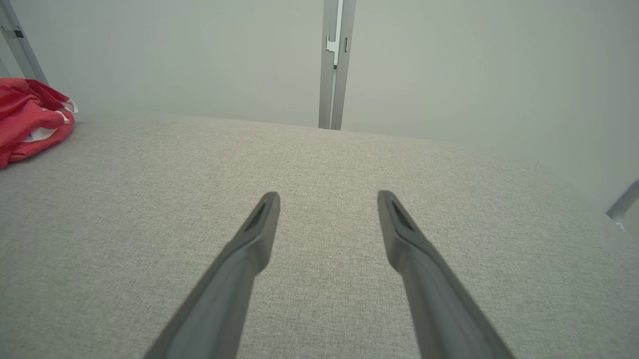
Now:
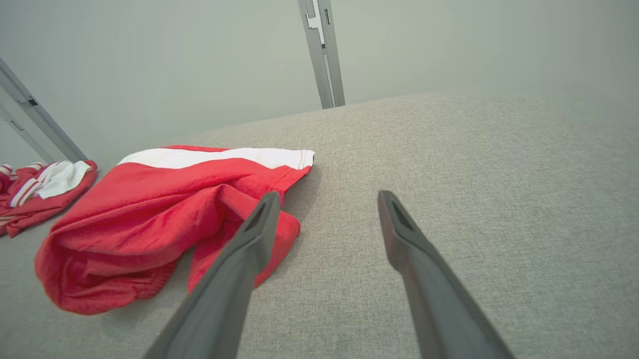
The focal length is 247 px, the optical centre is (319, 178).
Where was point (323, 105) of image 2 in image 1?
[320, 125]
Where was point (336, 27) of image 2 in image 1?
[351, 56]
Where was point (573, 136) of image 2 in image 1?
[538, 214]
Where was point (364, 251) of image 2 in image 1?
[341, 277]
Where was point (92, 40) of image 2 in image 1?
out of view
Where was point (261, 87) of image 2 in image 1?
[264, 89]
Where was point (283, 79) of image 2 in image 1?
[288, 88]
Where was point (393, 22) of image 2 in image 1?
[403, 67]
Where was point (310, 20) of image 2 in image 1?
[329, 43]
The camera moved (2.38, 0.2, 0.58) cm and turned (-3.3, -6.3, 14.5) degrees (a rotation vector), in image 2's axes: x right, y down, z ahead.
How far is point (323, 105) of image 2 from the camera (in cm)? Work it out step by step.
Same point in image 1: (320, 125)
Lens distortion: small
With the camera's turn undone = (320, 125) rotated by (3.3, 6.3, -14.5) degrees = (332, 108)
Shift in x = 332 − 323 = 9 px, too small to triangulate
Depth by eye ≈ 78.4 cm
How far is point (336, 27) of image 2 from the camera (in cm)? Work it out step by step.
Same point in image 1: (351, 56)
Lens distortion: small
With the camera's turn undone = (351, 56) rotated by (3.3, 6.3, -14.5) degrees = (345, 28)
Shift in x = 345 − 336 = 9 px, too small to triangulate
Depth by eye ≈ 64.9 cm
